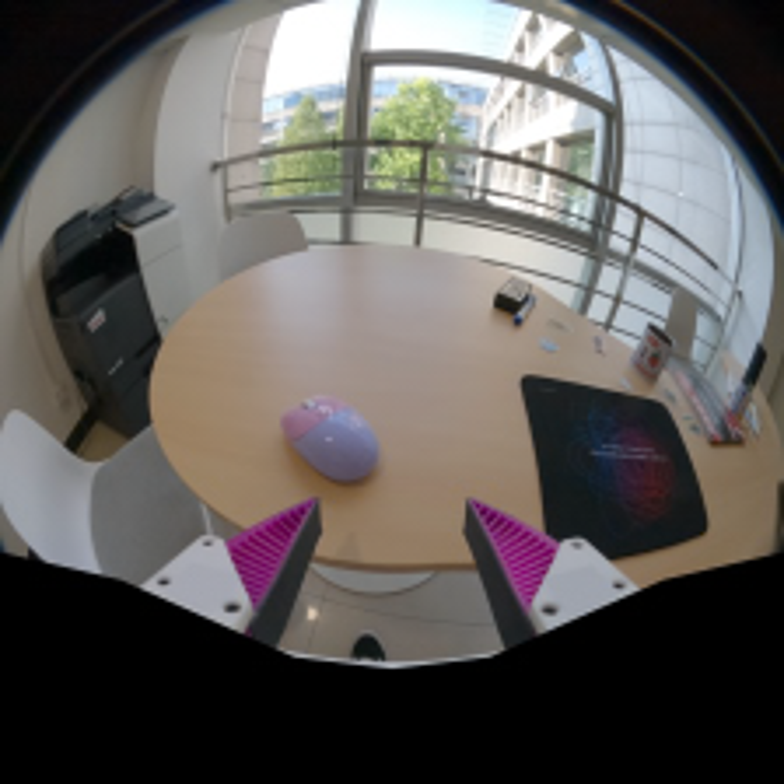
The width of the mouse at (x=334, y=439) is 2.2 inches.
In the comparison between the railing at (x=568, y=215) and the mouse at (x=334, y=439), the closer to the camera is the mouse.
